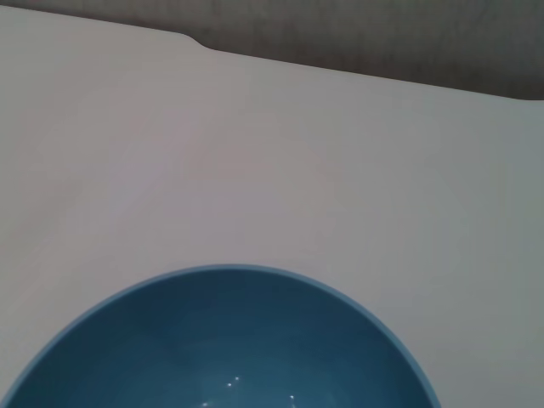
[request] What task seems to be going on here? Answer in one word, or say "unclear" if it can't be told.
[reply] Unclear
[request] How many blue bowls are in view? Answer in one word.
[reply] One
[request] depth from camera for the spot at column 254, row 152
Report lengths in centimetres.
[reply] 40.9 cm
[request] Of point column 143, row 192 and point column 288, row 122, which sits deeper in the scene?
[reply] point column 288, row 122
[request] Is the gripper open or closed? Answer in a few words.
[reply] Can't tell, no gripper visible
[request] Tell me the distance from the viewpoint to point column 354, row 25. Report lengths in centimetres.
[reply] 49.9 cm
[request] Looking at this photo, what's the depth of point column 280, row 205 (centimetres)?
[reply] 36.5 cm
